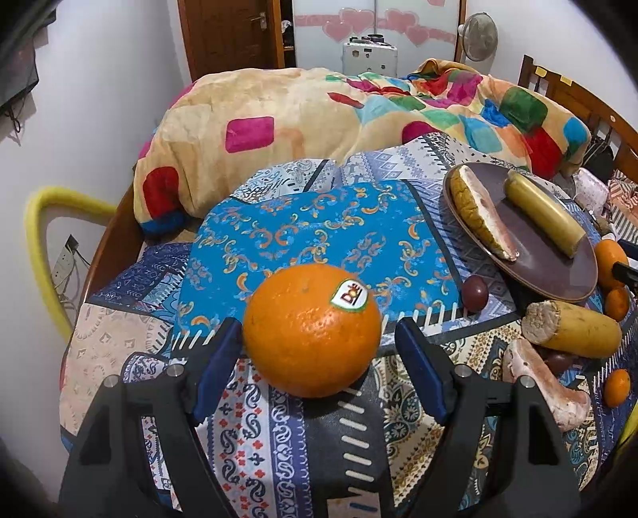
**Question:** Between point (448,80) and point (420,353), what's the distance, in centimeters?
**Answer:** ~103.2 cm

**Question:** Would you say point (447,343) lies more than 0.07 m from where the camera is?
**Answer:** yes

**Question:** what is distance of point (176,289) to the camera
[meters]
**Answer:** ~0.333 m

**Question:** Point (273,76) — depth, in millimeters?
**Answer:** ~578 mm

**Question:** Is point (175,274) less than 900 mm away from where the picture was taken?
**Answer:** yes

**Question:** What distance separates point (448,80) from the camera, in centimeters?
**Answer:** ~66.3 cm

